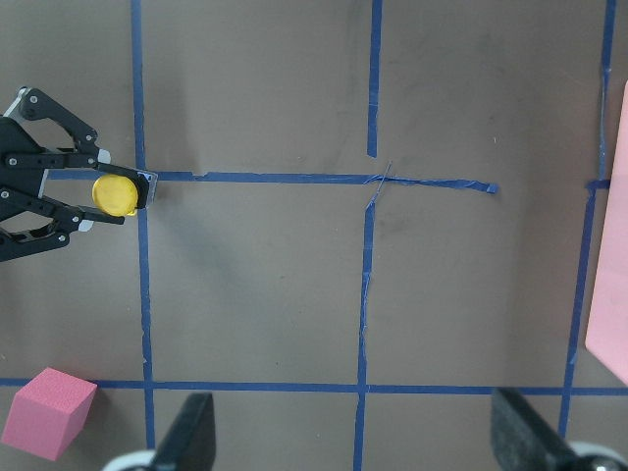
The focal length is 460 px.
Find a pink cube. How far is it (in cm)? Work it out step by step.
Pixel: (51, 406)
Edges: (13, 400), (83, 426)
Size in the image = √((83 − 13)² + (426 − 400)²) = 75 px
Real size ≈ 7.9 cm
Distance from the camera = focal length × real size ÷ size in the image = 460 × 7.9 ÷ 75 = 48.5 cm
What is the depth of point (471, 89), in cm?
46.5
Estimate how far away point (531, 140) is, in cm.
47.4
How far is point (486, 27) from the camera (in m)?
0.455
